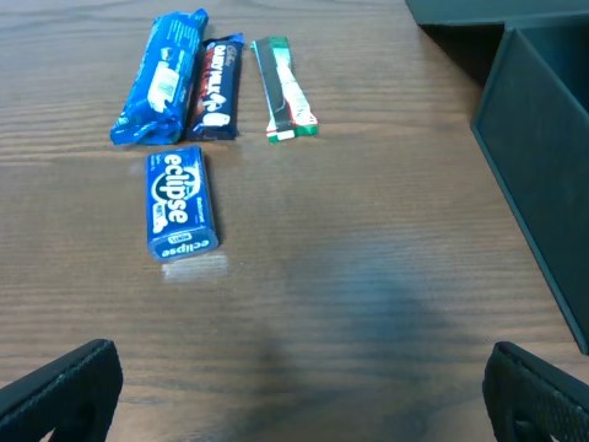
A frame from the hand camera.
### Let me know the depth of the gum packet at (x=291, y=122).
about 12.0in

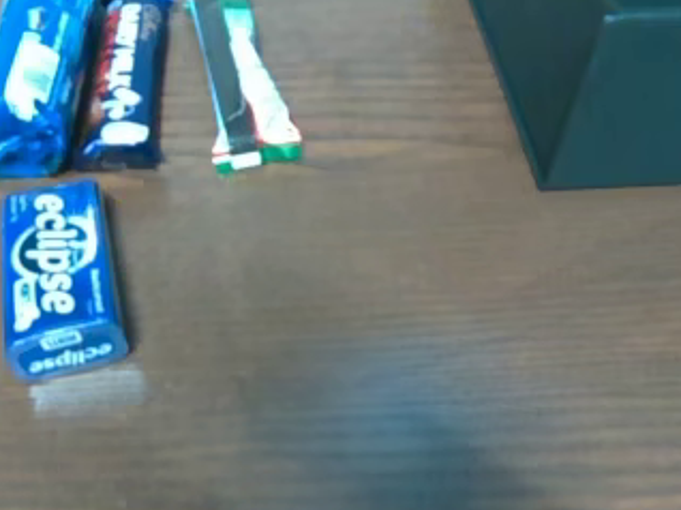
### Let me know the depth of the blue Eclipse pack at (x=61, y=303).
about 9.4in

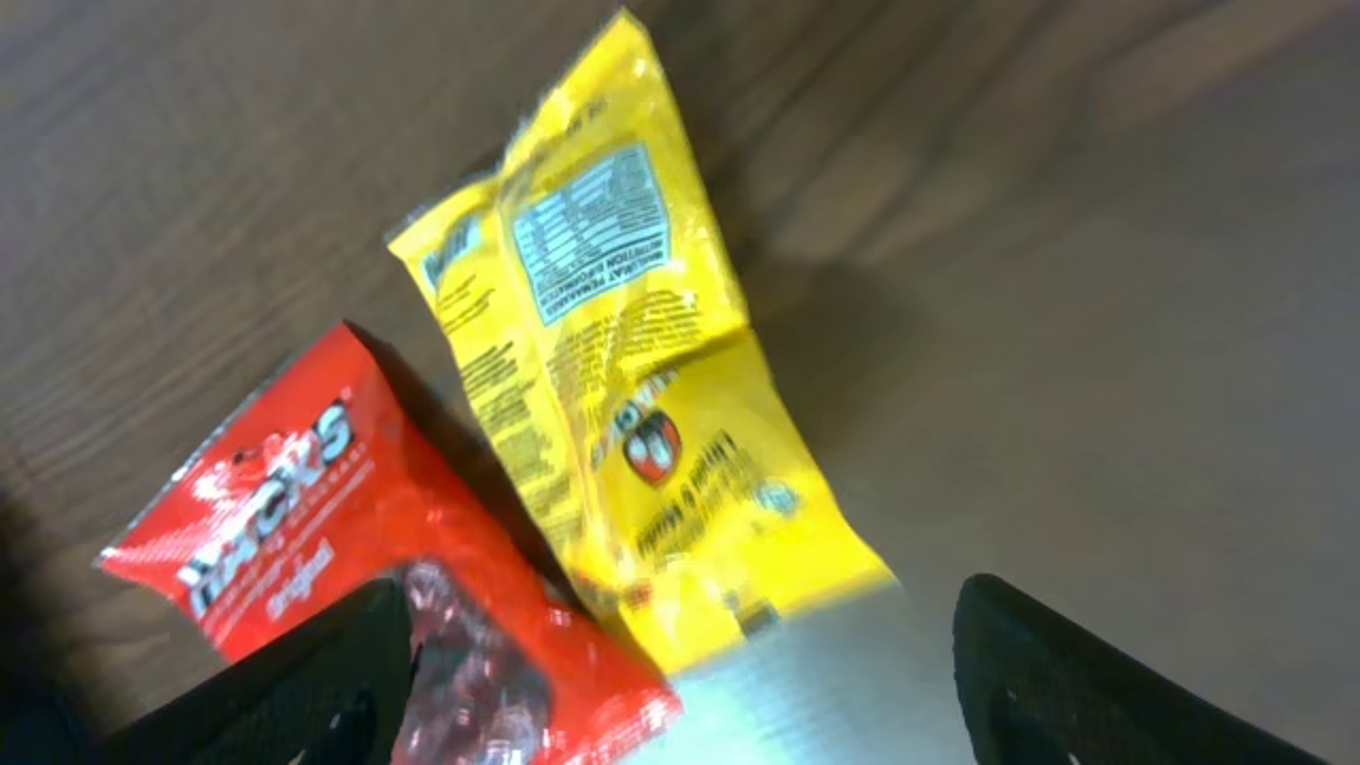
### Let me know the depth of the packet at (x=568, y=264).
about 6.9in

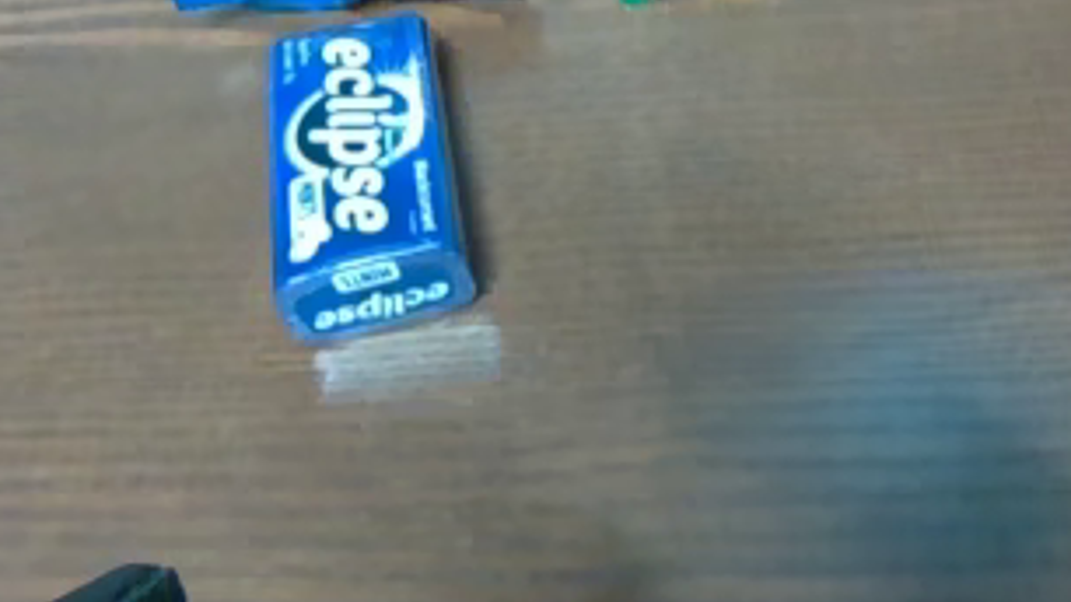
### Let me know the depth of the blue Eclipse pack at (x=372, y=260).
about 9.2in

